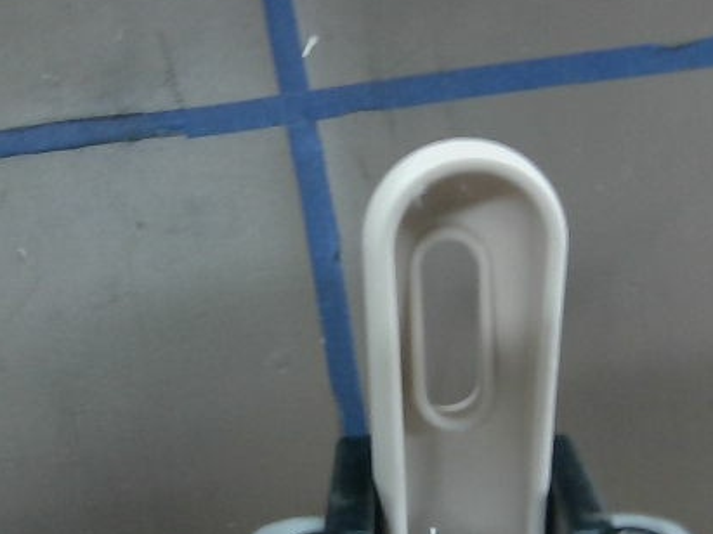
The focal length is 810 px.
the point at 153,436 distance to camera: 26.9 centimetres
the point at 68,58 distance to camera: 26.8 centimetres
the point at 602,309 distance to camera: 26.6 centimetres
